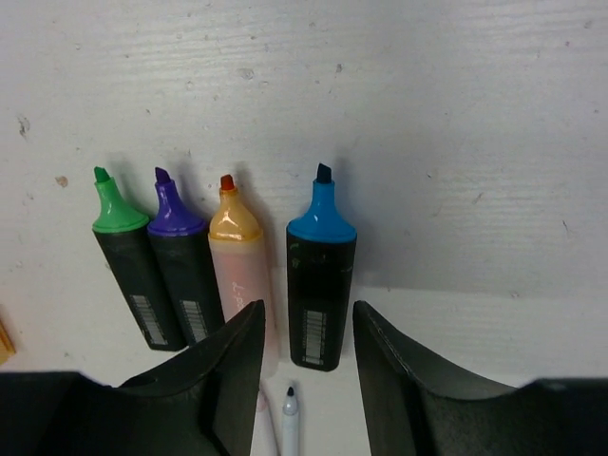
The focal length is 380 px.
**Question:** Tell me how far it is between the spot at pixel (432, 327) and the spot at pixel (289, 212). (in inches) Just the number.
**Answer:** 3.2

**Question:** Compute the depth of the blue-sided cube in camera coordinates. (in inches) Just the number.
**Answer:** not in view

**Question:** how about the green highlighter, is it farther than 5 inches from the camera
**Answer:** yes

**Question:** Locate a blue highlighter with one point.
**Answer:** (321, 285)

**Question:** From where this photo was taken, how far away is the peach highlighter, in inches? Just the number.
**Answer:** 6.2

